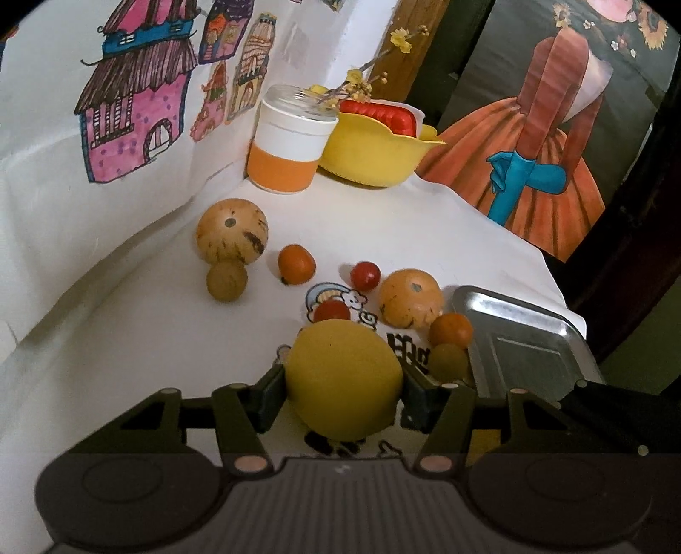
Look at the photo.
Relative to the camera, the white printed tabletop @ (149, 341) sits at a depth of 15 centimeters.
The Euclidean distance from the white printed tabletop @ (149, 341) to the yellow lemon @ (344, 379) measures 11 centimeters.
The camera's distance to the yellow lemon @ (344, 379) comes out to 12 centimeters.
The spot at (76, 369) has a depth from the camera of 12 centimeters.
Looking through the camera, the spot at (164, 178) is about 16 centimeters away.
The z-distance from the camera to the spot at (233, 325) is 19 centimeters.
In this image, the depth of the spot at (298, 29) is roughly 25 centimeters.
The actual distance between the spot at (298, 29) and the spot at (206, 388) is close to 35 centimeters.
